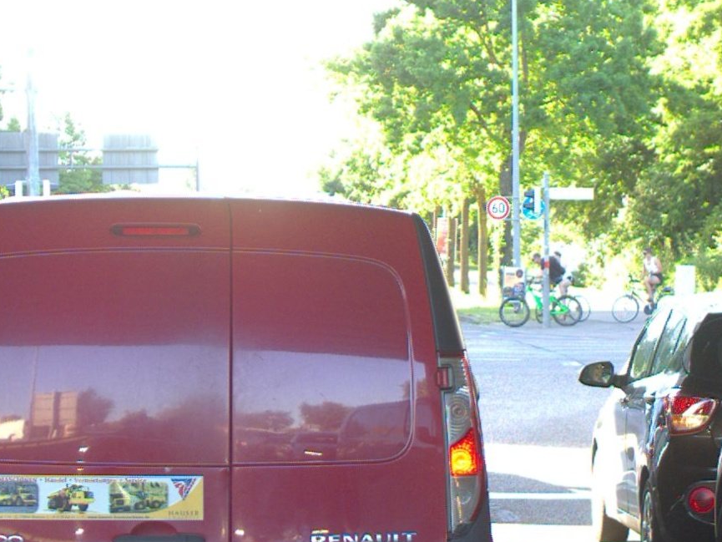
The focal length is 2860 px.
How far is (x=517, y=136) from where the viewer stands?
7697cm

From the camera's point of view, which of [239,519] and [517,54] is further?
[517,54]

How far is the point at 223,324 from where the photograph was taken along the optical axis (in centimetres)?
729

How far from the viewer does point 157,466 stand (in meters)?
7.26

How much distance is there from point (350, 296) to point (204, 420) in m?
0.50

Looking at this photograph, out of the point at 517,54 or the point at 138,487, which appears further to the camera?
the point at 517,54

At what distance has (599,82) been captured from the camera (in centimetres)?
7220

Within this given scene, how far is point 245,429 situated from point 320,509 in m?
0.28

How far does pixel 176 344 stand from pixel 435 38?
68804 mm

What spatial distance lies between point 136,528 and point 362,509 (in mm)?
581

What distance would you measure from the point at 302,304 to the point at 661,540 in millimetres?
8201

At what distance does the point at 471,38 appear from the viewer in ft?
248

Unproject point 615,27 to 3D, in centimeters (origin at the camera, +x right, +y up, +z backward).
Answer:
(669, 633, -7583)

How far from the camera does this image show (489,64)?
75459 mm

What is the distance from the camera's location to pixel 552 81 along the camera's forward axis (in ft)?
251

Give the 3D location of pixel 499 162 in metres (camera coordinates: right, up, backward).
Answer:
(3.77, 2.94, -78.56)

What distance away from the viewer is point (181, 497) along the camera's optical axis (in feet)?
23.7

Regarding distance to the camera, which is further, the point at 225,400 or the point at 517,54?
the point at 517,54

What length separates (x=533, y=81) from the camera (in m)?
75.9

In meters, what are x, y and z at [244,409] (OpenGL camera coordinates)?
(-0.30, -0.35, -7.27)

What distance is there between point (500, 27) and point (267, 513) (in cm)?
7051
